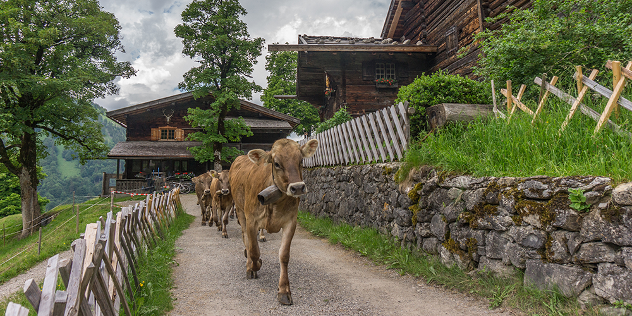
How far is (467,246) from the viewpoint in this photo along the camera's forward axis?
12.9 feet

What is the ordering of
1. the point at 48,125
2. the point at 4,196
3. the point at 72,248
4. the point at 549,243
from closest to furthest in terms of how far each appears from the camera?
the point at 72,248 → the point at 549,243 → the point at 48,125 → the point at 4,196

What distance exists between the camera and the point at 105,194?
23.3 metres

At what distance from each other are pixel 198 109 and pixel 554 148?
21699 mm

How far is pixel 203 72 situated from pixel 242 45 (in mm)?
3097

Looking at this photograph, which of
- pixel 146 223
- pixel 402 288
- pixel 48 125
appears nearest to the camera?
pixel 402 288

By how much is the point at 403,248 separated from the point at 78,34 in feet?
68.2

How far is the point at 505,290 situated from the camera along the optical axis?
3.33 meters

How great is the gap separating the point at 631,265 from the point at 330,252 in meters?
4.26

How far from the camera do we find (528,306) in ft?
10.1

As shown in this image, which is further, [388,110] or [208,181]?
[208,181]

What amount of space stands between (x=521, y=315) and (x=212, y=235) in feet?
21.9

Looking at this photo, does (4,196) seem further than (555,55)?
Yes

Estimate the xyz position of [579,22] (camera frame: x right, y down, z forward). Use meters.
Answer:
(4.67, -2.40, 6.14)

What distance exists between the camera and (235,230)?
866 cm

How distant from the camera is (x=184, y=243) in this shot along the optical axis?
712 cm

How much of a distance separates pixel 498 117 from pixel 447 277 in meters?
2.46

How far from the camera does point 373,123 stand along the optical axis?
6.87m

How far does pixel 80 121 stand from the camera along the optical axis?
18844mm

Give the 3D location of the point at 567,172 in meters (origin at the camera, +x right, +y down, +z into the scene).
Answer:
(2.27, 0.13, 3.13)

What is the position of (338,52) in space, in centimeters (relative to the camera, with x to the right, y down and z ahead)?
(93, -437, 1429)

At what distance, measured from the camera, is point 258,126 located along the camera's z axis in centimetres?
2431

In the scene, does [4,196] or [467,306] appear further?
[4,196]
